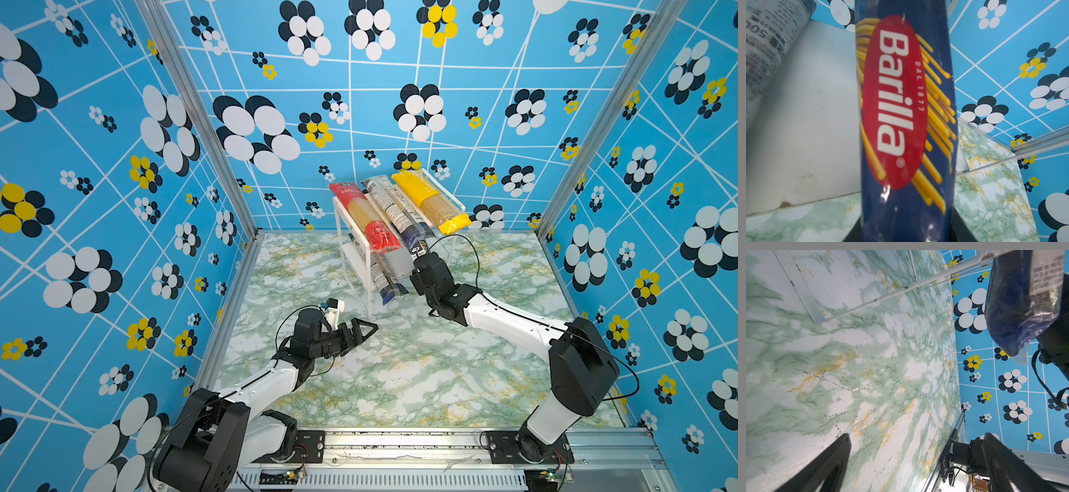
### Depth of pixel 832,186 minus depth of the Barilla box at 904,105?
3.6 cm

### Check the photo: how much farther is pixel 819,110 than pixel 930,77?
5.1 cm

### Can you see whether pixel 801,81 or pixel 758,231 is farther from the camera?
Pixel 758,231

### the camera and pixel 805,136 more than 8 cm apart? Answer yes or no.
Yes

### Distance between pixel 1066,207 and the Barilla box at 904,105 please
62.3 cm

### How far does the camera sit from pixel 1066,207?
39.7 cm

### In three-dimensional space, how far apart are pixel 758,231 and pixel 930,77?
27.9 cm

### how far apart pixel 801,81 and pixel 805,136
5.2 cm

